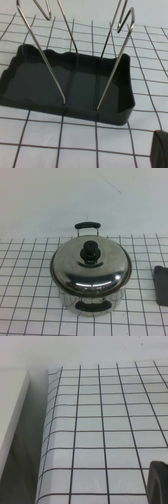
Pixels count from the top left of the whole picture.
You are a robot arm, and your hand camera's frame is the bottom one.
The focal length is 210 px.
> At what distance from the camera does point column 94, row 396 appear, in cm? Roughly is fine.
45 centimetres.
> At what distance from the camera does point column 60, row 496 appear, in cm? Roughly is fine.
27 centimetres.
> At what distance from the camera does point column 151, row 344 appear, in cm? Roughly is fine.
53 centimetres.
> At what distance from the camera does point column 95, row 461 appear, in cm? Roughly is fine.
31 centimetres.
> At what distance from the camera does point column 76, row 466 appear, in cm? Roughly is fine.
31 centimetres.
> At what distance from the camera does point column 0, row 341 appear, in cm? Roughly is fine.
51 centimetres.
